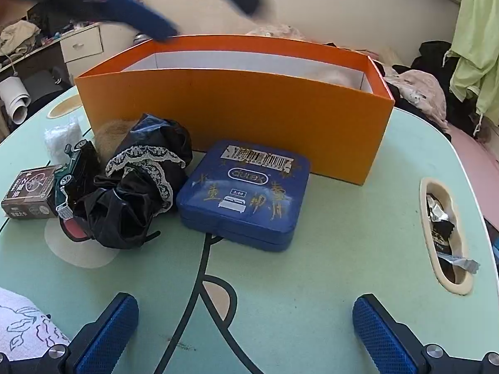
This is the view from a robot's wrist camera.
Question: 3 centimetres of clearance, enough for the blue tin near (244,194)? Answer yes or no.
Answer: No

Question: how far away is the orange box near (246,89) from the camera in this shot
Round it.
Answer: I'd say 13 centimetres.

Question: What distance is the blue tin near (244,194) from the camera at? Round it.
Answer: It's 13 centimetres away.

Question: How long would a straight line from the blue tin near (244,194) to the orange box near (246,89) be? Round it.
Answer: I get 6 centimetres.

